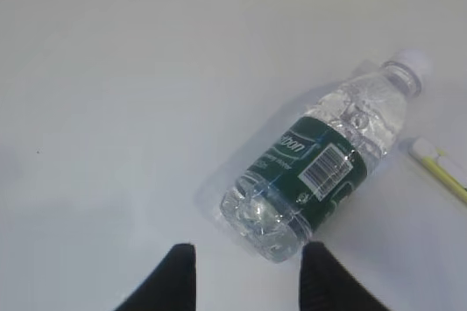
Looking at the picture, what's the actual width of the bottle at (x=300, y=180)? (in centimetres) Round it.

about 6 centimetres

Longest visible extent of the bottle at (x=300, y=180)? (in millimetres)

about 180 millimetres

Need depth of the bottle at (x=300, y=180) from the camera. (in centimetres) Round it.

about 26 centimetres

